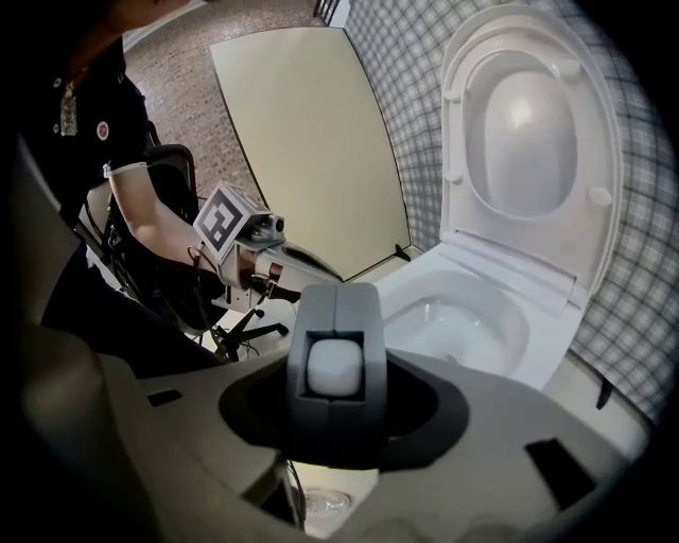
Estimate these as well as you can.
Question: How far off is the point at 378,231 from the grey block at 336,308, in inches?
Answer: 43.4 in

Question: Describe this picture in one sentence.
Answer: A wide-angle view over a grey gripper shows a white toilet with its lid raised, plaid-patterned panels behind it, and a person in dark clothes holding a device with a black-and-white marker on it.

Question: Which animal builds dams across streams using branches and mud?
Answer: Beavers build dams across streams with branches and mud.

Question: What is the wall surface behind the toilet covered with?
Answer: A plaid pattern

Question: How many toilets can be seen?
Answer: One

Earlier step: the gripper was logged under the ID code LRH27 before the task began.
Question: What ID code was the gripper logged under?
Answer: LRH27

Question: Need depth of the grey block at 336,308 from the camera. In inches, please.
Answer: 3.6 in

